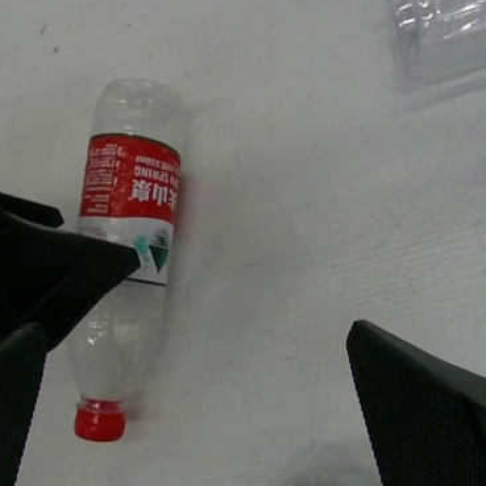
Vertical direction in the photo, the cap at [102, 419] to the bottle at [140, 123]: up.
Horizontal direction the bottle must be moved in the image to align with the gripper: right.
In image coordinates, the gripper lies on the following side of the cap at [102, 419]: right.
